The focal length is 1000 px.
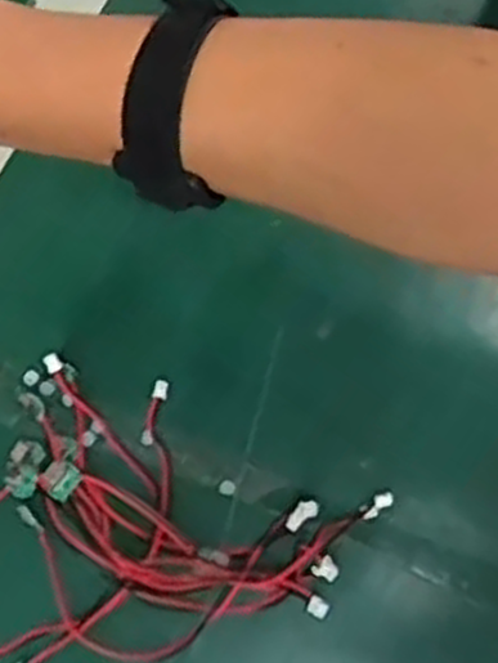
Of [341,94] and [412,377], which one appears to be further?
[412,377]

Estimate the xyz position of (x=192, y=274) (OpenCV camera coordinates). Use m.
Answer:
(-0.025, -0.026, 0.453)

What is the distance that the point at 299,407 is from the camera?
443mm

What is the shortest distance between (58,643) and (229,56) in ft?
0.78

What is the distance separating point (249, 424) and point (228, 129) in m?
0.16

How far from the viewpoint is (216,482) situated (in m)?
0.43

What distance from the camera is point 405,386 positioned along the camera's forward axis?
45.0 centimetres

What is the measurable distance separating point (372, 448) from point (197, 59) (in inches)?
7.80

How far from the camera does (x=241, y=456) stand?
0.43 m

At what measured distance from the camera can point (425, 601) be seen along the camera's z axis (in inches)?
16.83

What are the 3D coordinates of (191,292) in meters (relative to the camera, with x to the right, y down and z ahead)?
(-0.026, -0.018, 0.453)

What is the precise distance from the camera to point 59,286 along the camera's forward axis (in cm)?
46.2

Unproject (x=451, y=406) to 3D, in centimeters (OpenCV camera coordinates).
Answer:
(8.8, 3.1, 44.6)

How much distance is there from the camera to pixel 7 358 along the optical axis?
45.5cm

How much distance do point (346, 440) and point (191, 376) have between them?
7.2 cm

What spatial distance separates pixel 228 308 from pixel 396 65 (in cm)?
18.3

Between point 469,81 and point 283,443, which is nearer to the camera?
point 469,81

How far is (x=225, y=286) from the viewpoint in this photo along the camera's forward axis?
45.2cm

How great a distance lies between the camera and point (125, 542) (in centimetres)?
41.3

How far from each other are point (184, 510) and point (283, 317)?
0.09 meters
